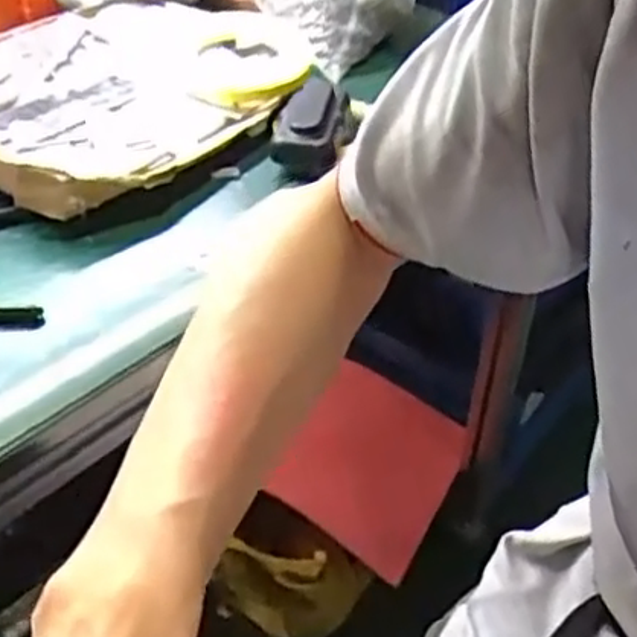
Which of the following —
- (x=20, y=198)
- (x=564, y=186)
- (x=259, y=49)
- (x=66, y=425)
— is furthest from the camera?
(x=259, y=49)

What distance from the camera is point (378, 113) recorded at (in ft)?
1.221

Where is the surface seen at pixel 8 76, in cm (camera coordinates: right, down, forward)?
(-24.8, -19.4, 70.6)

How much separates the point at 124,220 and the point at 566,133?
37.1cm

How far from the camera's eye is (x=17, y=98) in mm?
688

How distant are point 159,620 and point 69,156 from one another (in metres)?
0.438

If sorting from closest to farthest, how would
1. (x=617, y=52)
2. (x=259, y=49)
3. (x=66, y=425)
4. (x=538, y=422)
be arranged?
(x=617, y=52) → (x=66, y=425) → (x=259, y=49) → (x=538, y=422)

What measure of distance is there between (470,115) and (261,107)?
1.288 ft

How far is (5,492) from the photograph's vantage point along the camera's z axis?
47.9 cm

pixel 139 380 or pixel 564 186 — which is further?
pixel 139 380

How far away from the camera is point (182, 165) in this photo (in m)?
0.637

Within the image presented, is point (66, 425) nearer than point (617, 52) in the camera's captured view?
No

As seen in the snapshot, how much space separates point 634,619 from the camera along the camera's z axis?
1.384 ft

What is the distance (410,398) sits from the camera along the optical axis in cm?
137.7

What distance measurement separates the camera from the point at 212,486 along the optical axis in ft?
0.983

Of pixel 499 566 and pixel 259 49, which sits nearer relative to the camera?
pixel 499 566

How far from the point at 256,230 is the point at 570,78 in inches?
14.25

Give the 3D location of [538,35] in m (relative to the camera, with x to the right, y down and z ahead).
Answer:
(0.075, -0.096, 0.298)

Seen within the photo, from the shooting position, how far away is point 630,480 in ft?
1.165

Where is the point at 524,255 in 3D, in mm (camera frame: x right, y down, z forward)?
(85, -26, 362)

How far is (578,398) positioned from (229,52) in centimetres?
78.8

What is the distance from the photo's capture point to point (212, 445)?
0.308 metres

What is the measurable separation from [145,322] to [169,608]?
0.320 m
